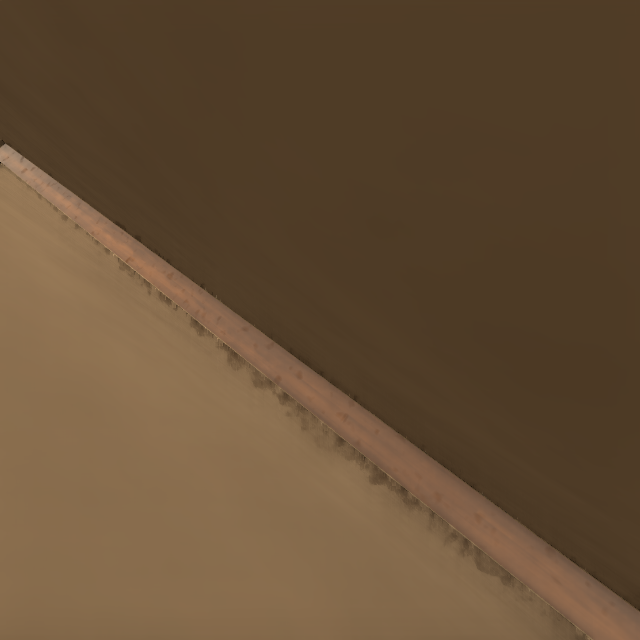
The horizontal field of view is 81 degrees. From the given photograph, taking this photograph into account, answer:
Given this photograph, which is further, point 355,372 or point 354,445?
point 354,445

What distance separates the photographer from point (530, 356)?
0.169 metres

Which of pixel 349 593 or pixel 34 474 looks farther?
pixel 349 593

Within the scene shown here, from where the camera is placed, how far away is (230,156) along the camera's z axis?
0.662ft

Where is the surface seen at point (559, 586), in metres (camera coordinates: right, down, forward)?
(0.580, 0.646, 0.902)

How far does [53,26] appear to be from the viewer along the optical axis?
8.32 inches

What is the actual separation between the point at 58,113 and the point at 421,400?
20.74 inches

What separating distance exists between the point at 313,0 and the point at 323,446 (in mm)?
513

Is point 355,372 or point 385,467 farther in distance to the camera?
point 385,467

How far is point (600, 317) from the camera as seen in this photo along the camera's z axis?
0.117m

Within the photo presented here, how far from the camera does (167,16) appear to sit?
13.3cm

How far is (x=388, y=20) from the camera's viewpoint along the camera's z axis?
0.082 m

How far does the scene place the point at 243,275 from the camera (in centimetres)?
52.8

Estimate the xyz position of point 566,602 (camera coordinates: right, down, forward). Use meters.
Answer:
(0.588, 0.674, 0.888)

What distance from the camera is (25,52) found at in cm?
29.5

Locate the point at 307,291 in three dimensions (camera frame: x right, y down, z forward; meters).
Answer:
(-0.012, -0.027, 0.351)

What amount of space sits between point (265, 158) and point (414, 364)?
211 mm

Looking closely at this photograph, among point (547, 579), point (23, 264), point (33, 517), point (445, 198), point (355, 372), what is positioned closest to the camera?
point (33, 517)

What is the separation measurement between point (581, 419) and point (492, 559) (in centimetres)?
99.9

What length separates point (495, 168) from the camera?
0.096 m

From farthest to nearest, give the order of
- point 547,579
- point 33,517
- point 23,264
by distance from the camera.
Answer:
point 547,579 > point 23,264 > point 33,517

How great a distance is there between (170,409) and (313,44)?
157 mm

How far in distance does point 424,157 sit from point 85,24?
189 mm
